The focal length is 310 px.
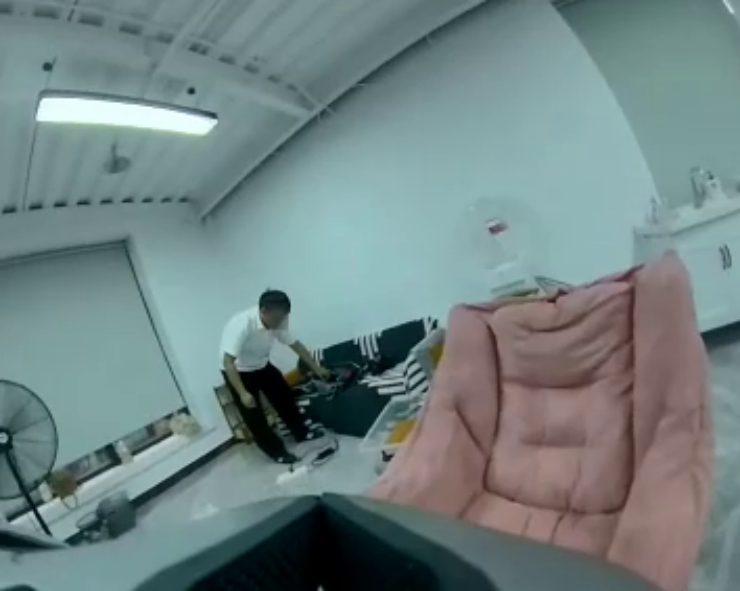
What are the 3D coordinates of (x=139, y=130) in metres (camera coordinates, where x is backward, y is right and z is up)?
(-1.989, -1.756, 1.382)

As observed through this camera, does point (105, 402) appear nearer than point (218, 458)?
Yes

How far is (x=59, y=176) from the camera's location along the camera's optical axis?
183.9cm

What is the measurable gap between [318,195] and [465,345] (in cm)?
241.1

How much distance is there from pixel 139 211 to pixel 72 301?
1230 millimetres

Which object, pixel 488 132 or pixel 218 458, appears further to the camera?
pixel 218 458

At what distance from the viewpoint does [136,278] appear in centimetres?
281.7

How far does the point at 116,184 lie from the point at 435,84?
2.97m

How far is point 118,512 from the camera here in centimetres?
157.6

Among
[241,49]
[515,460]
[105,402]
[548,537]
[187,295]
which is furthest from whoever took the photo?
[187,295]

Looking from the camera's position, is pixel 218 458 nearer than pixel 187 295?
Yes

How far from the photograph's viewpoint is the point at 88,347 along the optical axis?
2194mm

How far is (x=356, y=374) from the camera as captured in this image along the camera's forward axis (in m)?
2.53

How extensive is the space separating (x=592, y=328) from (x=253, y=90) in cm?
250.0

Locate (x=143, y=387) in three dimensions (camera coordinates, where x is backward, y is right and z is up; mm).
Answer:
(-2518, -2220, -868)

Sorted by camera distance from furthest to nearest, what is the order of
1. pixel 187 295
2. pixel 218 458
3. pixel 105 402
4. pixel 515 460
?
pixel 187 295 > pixel 218 458 > pixel 105 402 > pixel 515 460

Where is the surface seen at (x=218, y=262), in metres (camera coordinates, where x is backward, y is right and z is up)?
(-3.605, -1.844, 0.449)

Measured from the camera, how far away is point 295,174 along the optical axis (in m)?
2.97

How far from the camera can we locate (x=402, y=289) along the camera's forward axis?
8.929ft

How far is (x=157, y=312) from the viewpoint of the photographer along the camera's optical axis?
276.9cm

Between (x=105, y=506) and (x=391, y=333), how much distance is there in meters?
2.83

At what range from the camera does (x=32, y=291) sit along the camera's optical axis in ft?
6.17

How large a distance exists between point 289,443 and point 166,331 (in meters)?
1.71
